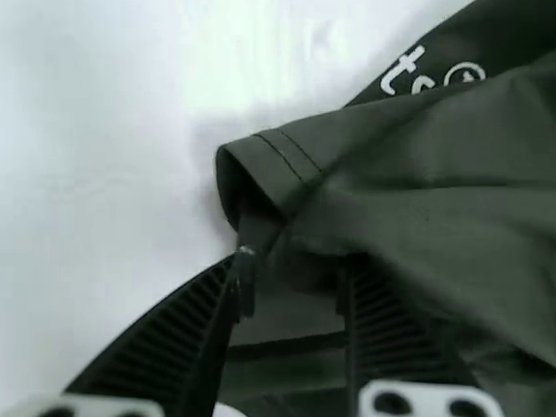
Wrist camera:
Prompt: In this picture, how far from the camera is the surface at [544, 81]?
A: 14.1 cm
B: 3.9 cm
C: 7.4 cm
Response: A

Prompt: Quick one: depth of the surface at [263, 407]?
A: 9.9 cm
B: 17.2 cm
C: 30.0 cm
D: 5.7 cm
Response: B

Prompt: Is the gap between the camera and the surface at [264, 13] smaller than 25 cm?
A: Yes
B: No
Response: A

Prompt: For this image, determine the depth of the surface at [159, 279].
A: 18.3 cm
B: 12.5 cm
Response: A

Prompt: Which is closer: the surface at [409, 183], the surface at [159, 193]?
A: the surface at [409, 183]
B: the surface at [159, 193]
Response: A

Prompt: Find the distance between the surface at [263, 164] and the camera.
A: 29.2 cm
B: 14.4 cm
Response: B

